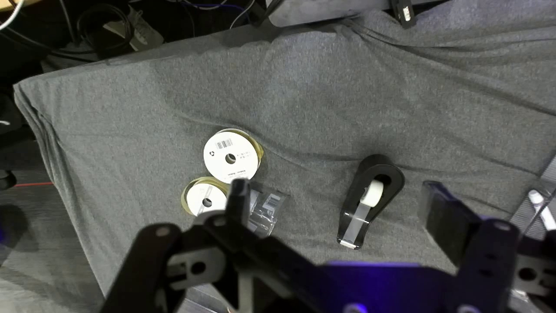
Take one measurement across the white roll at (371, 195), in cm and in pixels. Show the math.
Physical size ≈ 4.3 cm
Edge pixels: (367, 205), (379, 181)
Apparent size = √((379 - 367)² + (205 - 181)²) = 27 px
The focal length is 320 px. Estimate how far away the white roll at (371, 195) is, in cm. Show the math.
Distance = focal length · physical size / apparent size = 320 · 4.3 / 27 = 51.0 cm
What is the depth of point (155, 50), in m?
0.551
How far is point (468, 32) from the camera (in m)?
0.447
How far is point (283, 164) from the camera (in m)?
0.573
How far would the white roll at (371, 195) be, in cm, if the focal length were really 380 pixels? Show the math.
Distance = focal length · physical size / apparent size = 380 · 4.3 / 27 = 60.5 cm
